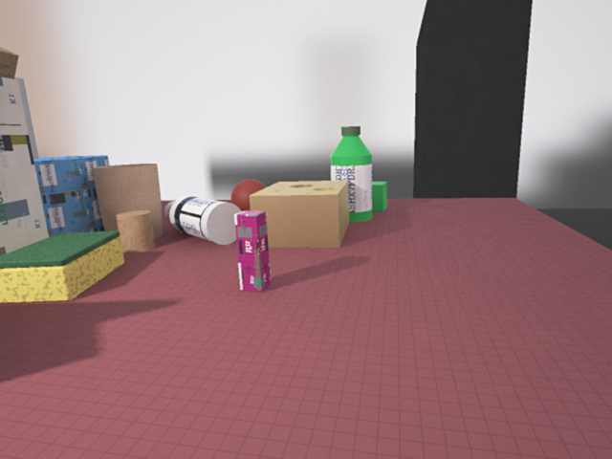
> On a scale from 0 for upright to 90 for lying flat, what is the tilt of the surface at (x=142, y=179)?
0 deg
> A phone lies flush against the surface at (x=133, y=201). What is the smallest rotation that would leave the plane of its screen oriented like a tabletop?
88 deg
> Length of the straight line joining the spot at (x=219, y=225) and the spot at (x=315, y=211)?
12.6 cm
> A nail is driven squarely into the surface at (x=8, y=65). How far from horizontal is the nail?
25 deg
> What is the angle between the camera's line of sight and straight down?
77 deg
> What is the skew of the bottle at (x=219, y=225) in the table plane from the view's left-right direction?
48 deg
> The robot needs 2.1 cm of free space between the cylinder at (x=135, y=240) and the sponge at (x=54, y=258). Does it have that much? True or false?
true
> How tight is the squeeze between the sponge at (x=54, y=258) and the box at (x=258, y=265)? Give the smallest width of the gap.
14.8 cm
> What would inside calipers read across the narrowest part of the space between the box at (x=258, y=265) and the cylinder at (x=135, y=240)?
19.8 cm
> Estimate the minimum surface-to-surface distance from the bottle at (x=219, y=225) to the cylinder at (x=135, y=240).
4.0 cm
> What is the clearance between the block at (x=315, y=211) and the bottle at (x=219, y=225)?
2.1 cm
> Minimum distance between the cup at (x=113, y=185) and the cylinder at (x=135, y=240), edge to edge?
1.2 cm
